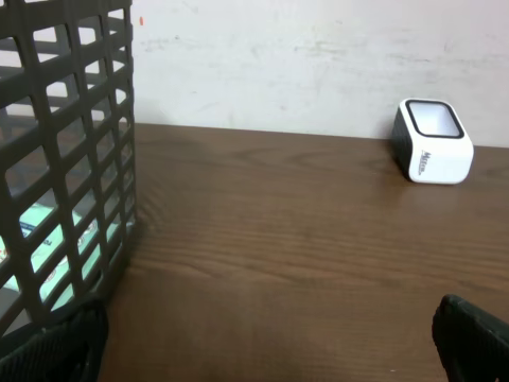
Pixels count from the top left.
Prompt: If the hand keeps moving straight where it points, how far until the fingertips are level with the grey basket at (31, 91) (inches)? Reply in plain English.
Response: Approx. 2.8 inches.

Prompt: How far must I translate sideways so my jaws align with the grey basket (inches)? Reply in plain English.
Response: From here, 3.8 inches to the left.

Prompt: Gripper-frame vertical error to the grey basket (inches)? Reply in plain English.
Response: Moving 1.9 inches up aligns it.

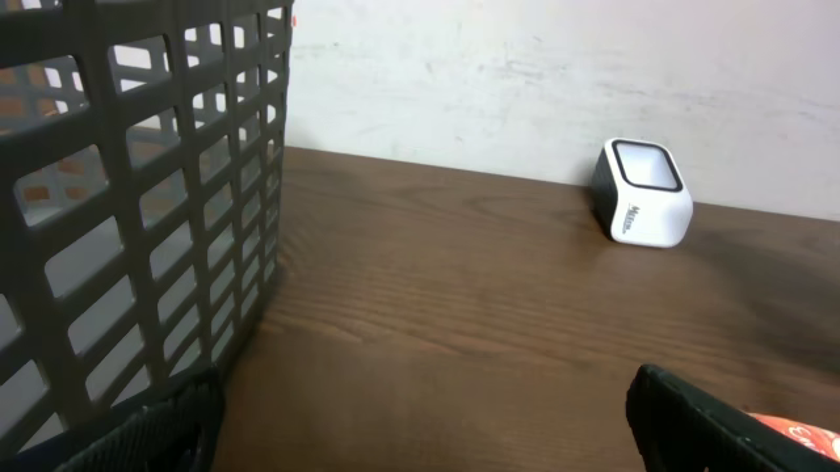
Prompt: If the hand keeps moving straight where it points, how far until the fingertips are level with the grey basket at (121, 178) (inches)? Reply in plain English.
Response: Approx. 2.0 inches.

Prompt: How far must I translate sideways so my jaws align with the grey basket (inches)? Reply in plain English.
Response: From here, 3.6 inches to the left.

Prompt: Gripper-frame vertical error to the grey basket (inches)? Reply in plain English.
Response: Moving 1.2 inches up aligns it.

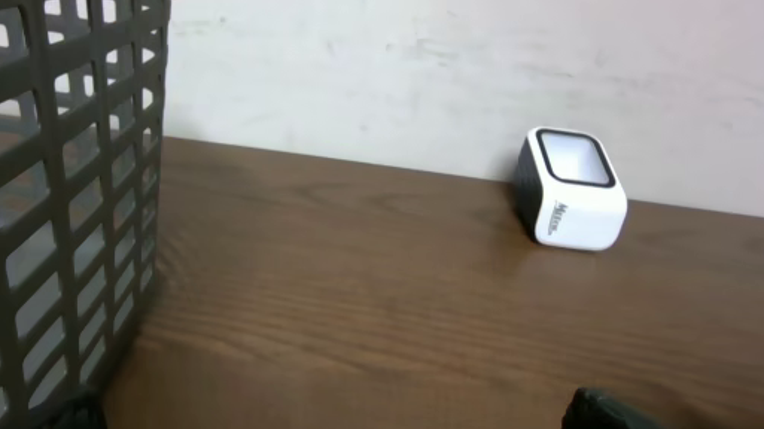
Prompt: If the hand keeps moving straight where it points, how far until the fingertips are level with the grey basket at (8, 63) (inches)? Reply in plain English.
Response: Approx. 2.7 inches.

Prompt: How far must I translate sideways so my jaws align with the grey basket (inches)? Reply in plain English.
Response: From here, 3.5 inches to the left.

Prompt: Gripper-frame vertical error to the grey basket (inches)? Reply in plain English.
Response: Moving 2.3 inches up aligns it.

